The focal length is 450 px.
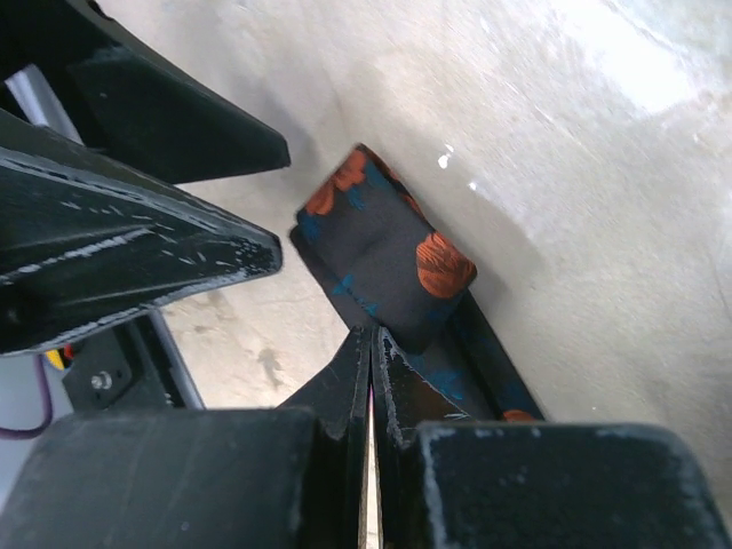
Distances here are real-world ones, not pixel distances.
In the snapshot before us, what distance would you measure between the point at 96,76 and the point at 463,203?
14.0cm

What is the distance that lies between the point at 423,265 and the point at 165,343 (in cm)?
23.7

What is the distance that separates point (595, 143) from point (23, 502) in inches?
6.40

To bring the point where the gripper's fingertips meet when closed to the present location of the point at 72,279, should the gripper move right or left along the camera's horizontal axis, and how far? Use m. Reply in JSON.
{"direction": "left", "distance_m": 0.084}

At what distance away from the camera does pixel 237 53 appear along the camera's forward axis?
0.229 meters

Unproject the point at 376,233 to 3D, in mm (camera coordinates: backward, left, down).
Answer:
(-153, -1, -16)

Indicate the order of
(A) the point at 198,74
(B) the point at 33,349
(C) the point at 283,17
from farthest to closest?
(A) the point at 198,74, (C) the point at 283,17, (B) the point at 33,349

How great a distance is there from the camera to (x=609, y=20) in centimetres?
14.0

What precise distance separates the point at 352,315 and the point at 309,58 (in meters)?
0.126

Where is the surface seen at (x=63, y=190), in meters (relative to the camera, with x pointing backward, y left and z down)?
(-0.108, 0.075, -0.022)

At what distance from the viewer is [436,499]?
0.030 meters

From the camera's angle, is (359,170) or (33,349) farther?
(359,170)

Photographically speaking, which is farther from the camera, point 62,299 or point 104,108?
point 104,108

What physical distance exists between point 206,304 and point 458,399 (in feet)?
0.549

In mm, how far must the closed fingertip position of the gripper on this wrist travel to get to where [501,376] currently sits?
56

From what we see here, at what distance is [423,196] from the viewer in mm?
182

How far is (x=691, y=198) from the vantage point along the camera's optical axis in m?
0.134

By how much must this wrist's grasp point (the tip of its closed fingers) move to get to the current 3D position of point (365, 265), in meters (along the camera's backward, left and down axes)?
(-0.002, 0.002, -0.023)

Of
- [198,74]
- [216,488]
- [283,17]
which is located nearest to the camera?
[216,488]

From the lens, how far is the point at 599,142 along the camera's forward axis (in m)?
0.146

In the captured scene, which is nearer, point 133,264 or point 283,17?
point 133,264

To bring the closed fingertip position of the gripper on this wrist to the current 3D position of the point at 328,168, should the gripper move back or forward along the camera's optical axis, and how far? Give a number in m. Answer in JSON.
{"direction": "forward", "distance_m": 0.057}

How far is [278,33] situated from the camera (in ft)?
0.697

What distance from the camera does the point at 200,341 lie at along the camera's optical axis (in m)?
0.276

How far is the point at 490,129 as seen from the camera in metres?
0.164

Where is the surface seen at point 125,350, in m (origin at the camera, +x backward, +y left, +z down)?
(-0.304, 0.170, 0.047)

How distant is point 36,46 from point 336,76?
0.358ft
